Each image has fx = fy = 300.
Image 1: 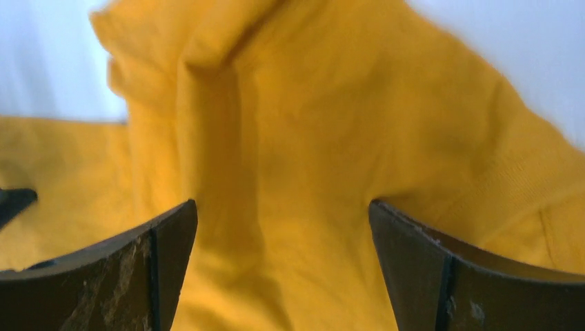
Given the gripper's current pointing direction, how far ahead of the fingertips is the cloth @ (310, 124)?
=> The cloth @ (310, 124) is 37 millimeters ahead.
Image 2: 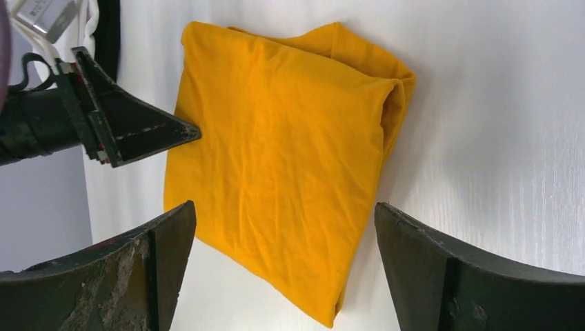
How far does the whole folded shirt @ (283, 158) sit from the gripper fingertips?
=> Estimated at 107 millimeters.
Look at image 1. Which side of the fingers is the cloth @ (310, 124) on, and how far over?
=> 13 millimeters to the right or so.
